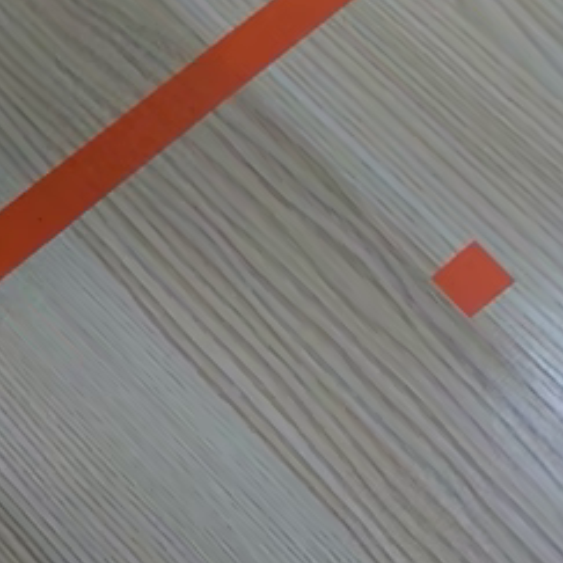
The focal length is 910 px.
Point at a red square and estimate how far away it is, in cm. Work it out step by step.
Location: (469, 279)
Edge pixels: (452, 259), (493, 300)
Size in the image = sqrt((493 - 452)^2 + (300 - 259)^2) = 58 px
True size: about 1.9 cm
Depth = focal length * true size / size in the image = 910 * 1.9 / 58 = 29.8 cm
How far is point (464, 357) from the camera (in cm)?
29.0
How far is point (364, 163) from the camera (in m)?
0.312
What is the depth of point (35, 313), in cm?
29.4
